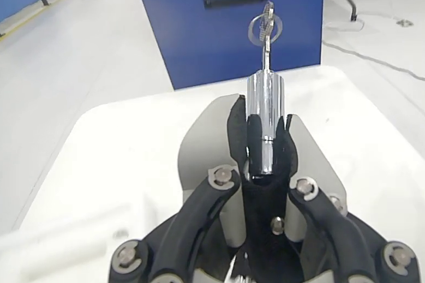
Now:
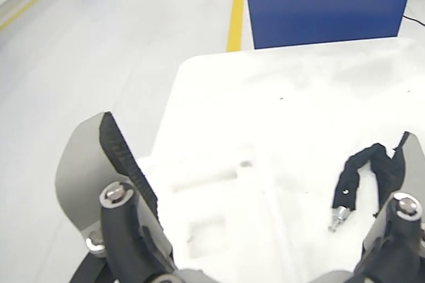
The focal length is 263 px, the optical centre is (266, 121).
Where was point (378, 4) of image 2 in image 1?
[294, 35]
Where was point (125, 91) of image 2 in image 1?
[56, 151]
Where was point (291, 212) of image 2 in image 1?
out of view
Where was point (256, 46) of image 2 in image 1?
[174, 88]
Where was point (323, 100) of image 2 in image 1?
hidden
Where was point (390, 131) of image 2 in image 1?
hidden
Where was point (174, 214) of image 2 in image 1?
out of view
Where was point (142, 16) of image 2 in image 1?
[82, 70]
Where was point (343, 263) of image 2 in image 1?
out of view
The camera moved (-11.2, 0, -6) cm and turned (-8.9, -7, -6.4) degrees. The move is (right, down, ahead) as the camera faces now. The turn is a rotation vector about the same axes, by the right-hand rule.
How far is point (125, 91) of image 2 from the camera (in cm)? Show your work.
In image 1: (56, 151)
Lens distortion: too large to triangulate
Estimated depth ≈ 157.1 cm
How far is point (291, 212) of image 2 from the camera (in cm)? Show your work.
In image 1: out of view, so can't triangulate
Estimated depth ≈ 37.3 cm
